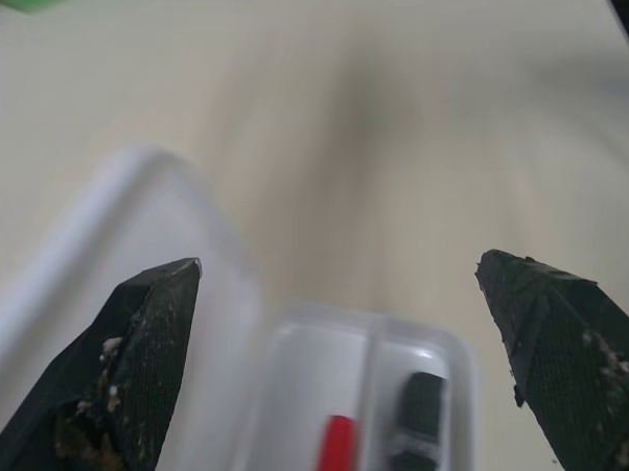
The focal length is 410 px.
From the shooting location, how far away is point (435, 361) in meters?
0.18

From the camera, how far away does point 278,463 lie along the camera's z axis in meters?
0.15

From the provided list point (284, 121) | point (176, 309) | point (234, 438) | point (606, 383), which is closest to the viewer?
point (606, 383)

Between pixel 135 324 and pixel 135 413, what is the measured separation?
0.55 inches

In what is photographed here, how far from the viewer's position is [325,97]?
0.967 feet

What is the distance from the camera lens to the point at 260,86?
303mm

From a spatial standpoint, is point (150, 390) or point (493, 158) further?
point (493, 158)

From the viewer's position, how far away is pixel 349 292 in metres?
0.20

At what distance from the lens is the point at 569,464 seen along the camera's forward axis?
0.225 ft

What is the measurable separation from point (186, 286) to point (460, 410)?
12.6 centimetres

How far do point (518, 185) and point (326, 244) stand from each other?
0.398 ft

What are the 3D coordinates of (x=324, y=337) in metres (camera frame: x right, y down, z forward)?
(0.004, 0.045, 0.183)

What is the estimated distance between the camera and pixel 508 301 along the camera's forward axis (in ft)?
0.29

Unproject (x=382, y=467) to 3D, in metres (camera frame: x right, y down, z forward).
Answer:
(0.025, 0.086, 0.151)

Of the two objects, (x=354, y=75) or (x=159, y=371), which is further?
(x=354, y=75)

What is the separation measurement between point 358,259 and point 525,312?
12.9cm

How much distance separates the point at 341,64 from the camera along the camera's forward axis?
0.32m

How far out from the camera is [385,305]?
0.19 m

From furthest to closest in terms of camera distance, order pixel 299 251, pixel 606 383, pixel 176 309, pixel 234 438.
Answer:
pixel 299 251 > pixel 234 438 > pixel 176 309 > pixel 606 383

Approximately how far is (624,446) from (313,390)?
123 mm

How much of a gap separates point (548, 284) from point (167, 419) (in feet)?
0.24

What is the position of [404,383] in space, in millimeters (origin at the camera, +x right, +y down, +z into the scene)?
(37, 61, 170)

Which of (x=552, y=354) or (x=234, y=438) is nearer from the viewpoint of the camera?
(x=552, y=354)
